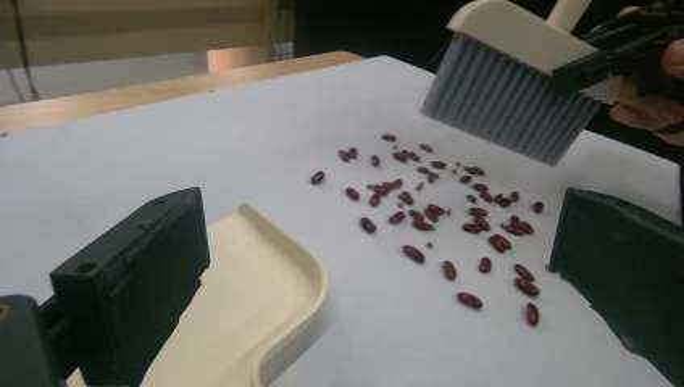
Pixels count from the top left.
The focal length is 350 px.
<question>From this vantage point, how far off is the spot at (475, 237)? I need it in centimeters.</question>
<answer>28.6 centimetres</answer>
<question>Where in the image do you see the dustpan, and how far from the camera (in centimeters)?</question>
<answer>(244, 308), 19.8 centimetres</answer>
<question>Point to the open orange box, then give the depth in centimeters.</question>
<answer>not in this picture</answer>
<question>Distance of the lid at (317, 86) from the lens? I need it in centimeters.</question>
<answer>not in frame</answer>
